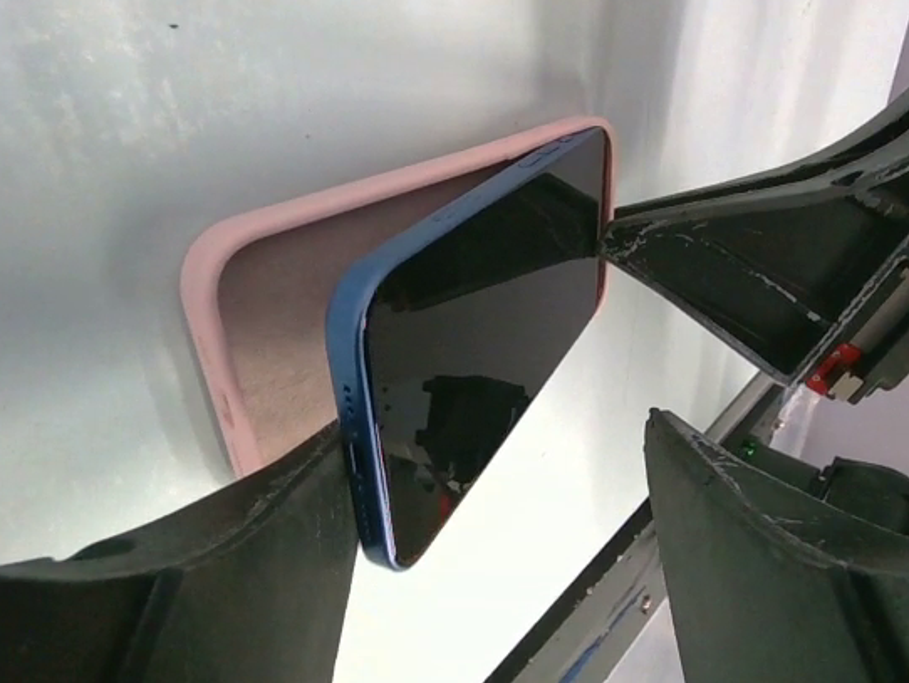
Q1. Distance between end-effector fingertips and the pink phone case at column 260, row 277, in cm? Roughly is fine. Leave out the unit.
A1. 6

